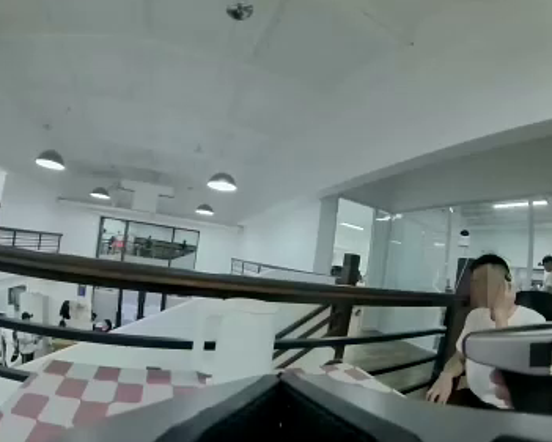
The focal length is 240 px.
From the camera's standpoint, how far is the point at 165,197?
5.86 meters

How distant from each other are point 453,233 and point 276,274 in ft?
10.41

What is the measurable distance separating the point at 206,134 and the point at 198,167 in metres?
1.34

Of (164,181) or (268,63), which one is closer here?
(268,63)

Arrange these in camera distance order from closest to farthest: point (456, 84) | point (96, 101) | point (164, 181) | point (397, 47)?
point (456, 84) < point (397, 47) < point (96, 101) < point (164, 181)

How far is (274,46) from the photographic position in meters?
2.58

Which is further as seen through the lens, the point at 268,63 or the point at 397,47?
the point at 268,63

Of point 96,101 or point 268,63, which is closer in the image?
point 268,63

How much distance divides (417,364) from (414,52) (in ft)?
8.71

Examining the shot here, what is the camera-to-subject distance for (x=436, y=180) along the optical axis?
2613mm

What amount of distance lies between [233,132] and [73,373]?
172.54 inches

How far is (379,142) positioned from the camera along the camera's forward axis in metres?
2.30

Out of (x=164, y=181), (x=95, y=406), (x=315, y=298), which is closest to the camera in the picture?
(x=95, y=406)

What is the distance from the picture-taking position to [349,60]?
261.5 centimetres

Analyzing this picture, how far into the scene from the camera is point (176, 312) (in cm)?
192.0

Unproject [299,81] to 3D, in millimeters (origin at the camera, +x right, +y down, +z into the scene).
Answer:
(321, -1927, 3067)

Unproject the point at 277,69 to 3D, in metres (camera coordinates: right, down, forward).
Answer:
(0.025, -2.003, 2.925)

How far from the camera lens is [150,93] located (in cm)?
333.5

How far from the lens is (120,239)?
5.45 metres

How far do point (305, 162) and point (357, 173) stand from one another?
4.136 feet

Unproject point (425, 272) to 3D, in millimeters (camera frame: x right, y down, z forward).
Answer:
(2635, 855, 3709)

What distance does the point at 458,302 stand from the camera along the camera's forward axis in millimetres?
1246

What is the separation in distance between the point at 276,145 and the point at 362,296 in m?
4.11
